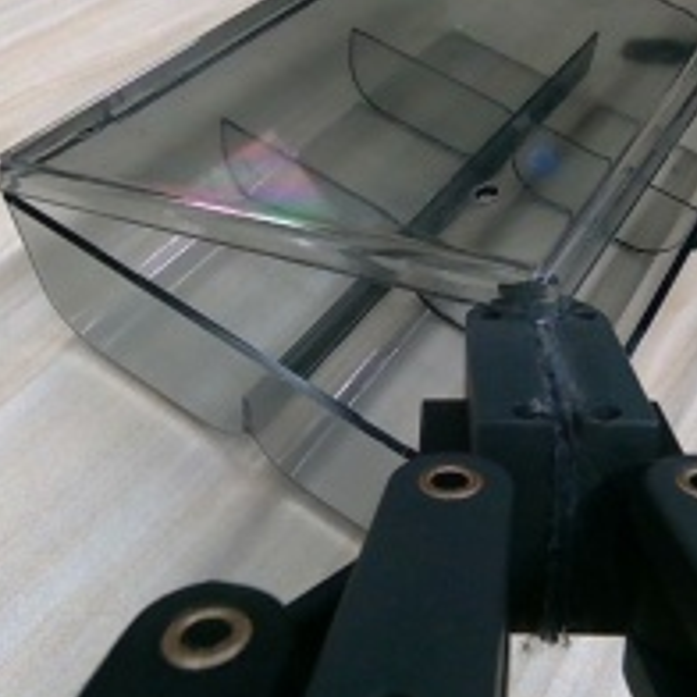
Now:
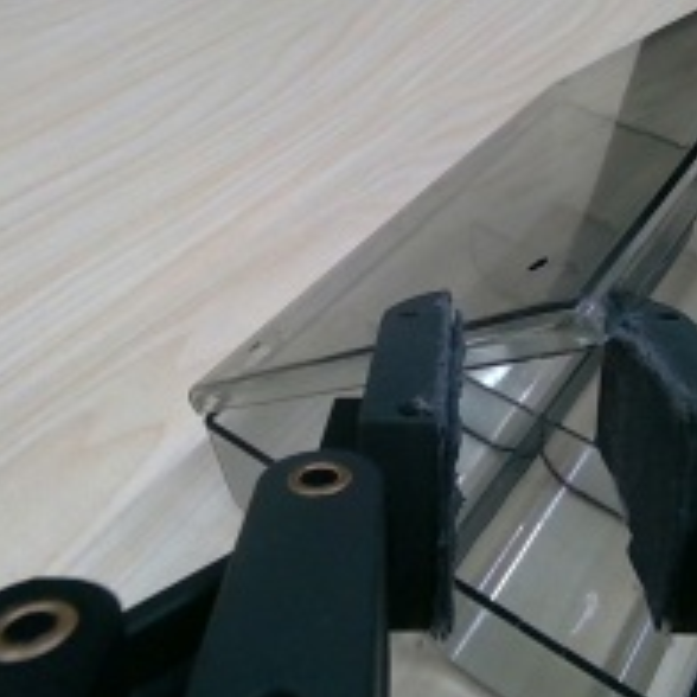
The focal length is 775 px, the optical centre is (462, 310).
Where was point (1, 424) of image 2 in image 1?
out of view
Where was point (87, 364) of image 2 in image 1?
out of view
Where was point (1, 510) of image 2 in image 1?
out of view
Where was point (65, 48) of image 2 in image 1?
out of view
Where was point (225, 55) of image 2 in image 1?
out of view
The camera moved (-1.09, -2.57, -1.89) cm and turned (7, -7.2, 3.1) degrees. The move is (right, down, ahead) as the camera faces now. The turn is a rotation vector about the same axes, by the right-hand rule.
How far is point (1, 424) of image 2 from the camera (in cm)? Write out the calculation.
Same point in image 1: out of view, so can't triangulate
Depth ≈ 23.4 cm
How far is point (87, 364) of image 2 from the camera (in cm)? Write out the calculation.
Same point in image 1: out of view, so can't triangulate
Depth ≈ 25.1 cm
